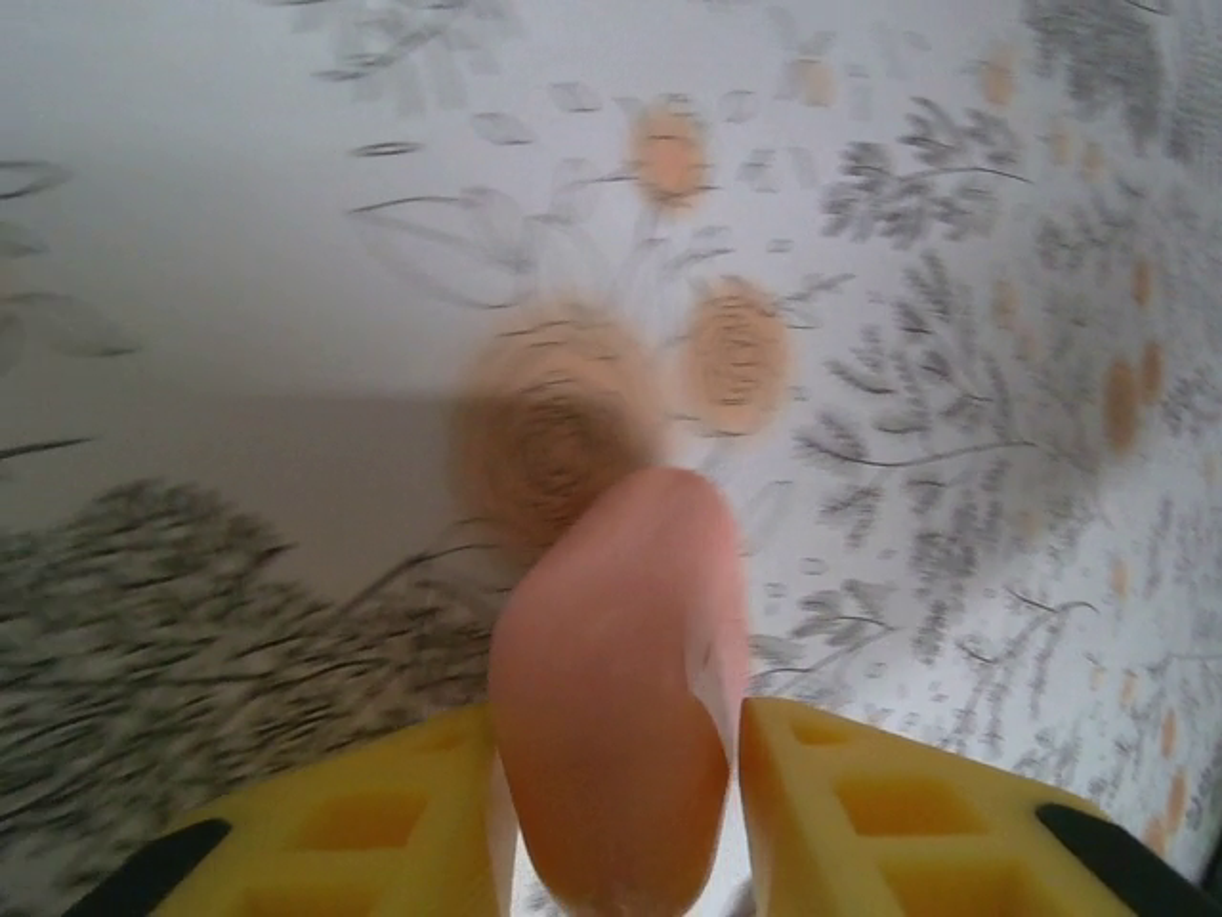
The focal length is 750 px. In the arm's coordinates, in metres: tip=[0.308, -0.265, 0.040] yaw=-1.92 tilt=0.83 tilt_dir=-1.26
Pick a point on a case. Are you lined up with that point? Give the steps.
Case: at (613, 652)
Spot straight below the gripper: (631, 732)
Offset right in the picture ≈ -0.011 m
Offset up in the picture ≈ 0.014 m
Picture right, in the arm's axes = (cos(yaw), sin(yaw)) = (cos(-1.92), sin(-1.92)) = (-0.342, -0.940)
Picture up, in the arm's axes = (-sin(yaw), cos(yaw)) = (0.940, -0.342)
Move = offset right * picture right + offset up * picture up = -0.011 * (-0.342, -0.940) + 0.014 * (0.940, -0.342) = (0.017, 0.006) m
New position = tip + move = (0.308, -0.265) + (0.017, 0.006) = (0.325, -0.259) m
Length of the move = sqrt(0.017^2 + 0.006^2) = 0.018 m
Lined up (within 0.02 m)? 0.018 < 0.02, so yes
